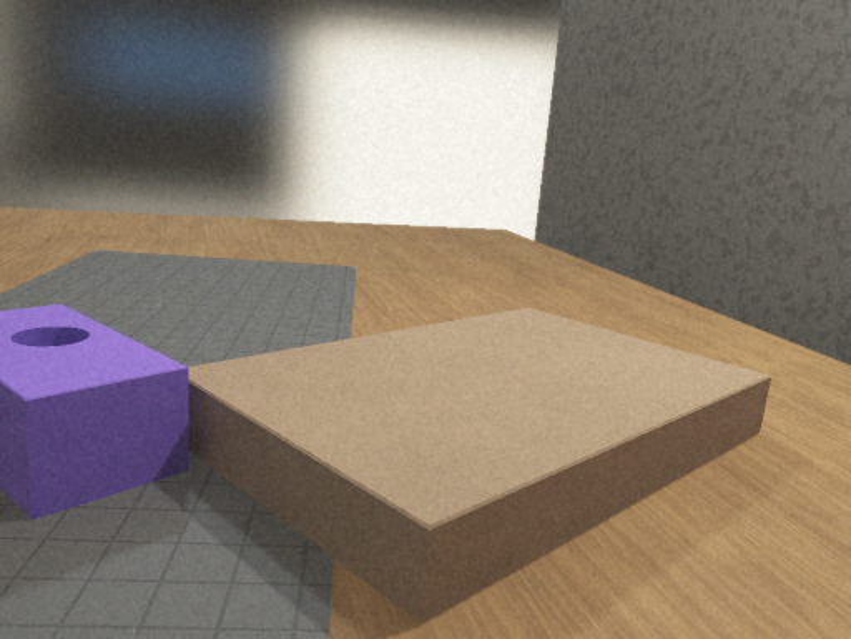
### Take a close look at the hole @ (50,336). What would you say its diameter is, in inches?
1.1

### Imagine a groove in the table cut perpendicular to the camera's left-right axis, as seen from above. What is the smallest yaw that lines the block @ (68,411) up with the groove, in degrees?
49

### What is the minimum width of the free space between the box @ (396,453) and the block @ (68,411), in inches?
0.3

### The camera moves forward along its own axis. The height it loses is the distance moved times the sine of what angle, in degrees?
14

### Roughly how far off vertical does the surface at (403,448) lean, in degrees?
90

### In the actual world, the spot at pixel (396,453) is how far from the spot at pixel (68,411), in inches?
4.0

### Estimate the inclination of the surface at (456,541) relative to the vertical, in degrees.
0

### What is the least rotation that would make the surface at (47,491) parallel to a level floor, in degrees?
90

